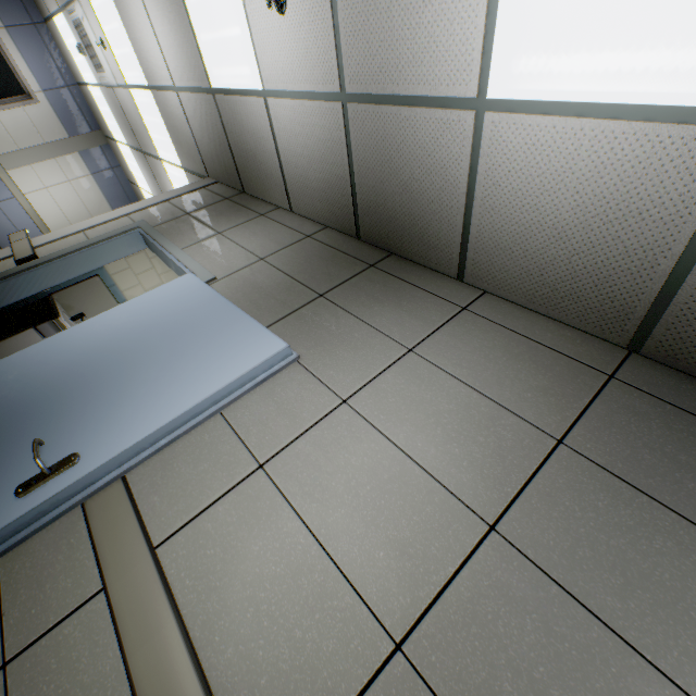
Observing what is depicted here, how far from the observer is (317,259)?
279 centimetres

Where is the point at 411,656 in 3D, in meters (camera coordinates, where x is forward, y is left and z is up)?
(1.02, -0.19, -0.91)

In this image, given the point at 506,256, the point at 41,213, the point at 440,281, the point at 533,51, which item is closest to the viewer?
the point at 533,51

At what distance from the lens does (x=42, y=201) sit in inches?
320

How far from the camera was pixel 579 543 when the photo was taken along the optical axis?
118cm

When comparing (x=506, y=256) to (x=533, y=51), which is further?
(x=506, y=256)

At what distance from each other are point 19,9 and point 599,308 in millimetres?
11003

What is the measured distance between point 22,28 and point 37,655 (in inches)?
419

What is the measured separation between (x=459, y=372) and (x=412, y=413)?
35 cm

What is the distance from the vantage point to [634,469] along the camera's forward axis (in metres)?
1.33

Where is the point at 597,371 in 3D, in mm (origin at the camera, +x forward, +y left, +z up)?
(1677, -1203, -113)

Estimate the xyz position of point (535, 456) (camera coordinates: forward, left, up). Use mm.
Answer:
(1413, -762, -439)

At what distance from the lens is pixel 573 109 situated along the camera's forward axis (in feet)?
4.60

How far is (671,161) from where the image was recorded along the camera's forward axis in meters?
1.26

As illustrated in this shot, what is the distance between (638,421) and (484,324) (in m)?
0.83

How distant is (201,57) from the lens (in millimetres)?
3281

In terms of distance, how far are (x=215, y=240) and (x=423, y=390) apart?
2553mm

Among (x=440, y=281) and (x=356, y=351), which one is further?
(x=440, y=281)

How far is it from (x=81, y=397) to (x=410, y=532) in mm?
1668

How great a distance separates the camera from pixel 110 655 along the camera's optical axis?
1.11 meters

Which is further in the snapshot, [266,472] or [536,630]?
[266,472]

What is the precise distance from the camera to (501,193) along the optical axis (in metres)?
1.79

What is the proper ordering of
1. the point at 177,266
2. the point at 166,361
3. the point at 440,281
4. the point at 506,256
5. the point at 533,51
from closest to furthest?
the point at 533,51
the point at 166,361
the point at 506,256
the point at 440,281
the point at 177,266
